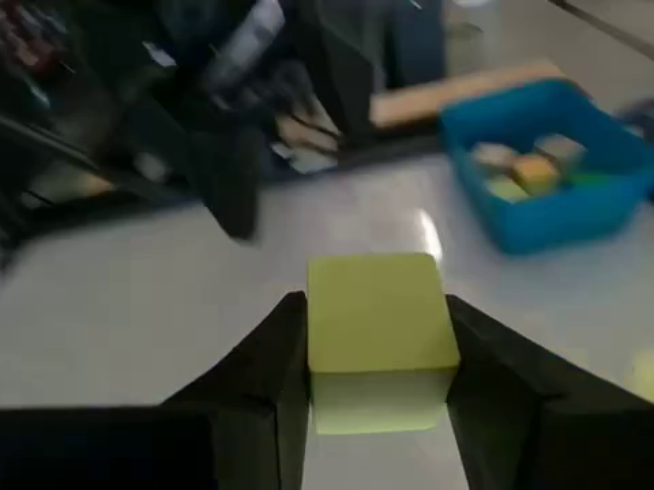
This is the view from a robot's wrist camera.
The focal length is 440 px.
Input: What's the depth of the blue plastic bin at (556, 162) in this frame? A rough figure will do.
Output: 41 cm
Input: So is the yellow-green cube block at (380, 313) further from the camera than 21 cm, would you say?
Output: no
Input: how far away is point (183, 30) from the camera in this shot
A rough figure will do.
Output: 18 cm
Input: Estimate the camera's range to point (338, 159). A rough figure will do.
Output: 54 cm
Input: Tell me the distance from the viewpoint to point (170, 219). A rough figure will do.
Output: 57 cm
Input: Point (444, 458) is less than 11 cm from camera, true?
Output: no
